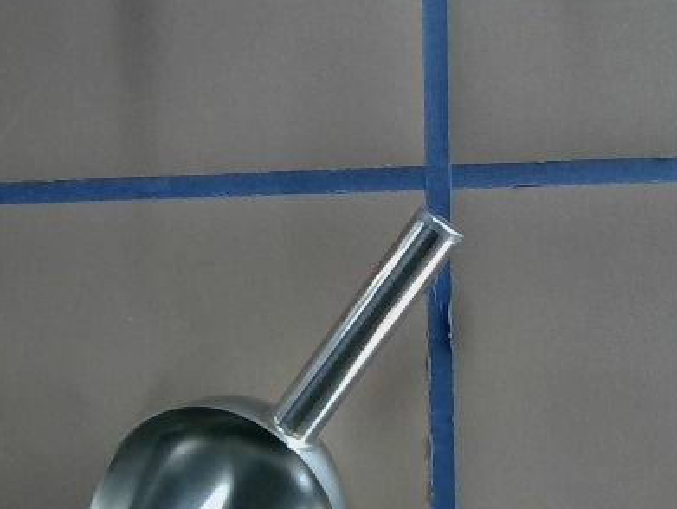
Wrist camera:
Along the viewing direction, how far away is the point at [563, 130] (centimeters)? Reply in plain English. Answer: The distance from the camera to the point at [563, 130] is 31.9 centimeters.
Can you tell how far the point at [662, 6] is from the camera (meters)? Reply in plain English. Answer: In this image, the depth of the point at [662, 6] is roughly 0.314 meters.
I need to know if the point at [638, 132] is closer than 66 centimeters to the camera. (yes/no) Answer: yes
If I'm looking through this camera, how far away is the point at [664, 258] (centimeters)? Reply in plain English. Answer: From the lens, the point at [664, 258] is about 31.0 centimeters away.
